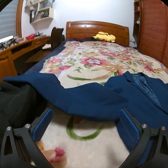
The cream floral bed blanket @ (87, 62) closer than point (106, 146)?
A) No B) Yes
A
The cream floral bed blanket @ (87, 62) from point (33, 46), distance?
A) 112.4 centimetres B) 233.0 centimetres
A
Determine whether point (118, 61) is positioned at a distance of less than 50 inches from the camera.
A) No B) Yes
B
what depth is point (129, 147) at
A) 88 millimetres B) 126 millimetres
B
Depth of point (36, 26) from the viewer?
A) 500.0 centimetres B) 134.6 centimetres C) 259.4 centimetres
B
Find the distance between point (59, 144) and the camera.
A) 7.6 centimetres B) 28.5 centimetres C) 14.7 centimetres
C
